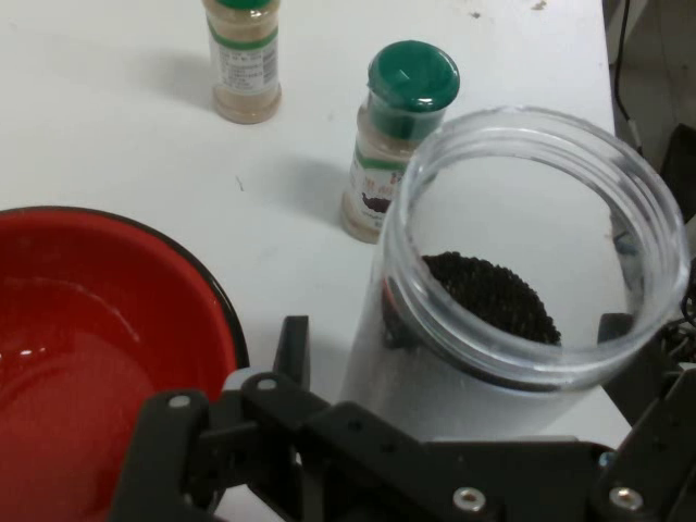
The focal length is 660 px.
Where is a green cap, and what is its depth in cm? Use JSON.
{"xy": [414, 76], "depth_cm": 26.0}
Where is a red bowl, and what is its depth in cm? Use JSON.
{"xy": [114, 318], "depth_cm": 28.3}
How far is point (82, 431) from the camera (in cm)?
27.6
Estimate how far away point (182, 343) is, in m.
0.267
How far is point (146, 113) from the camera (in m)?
0.369
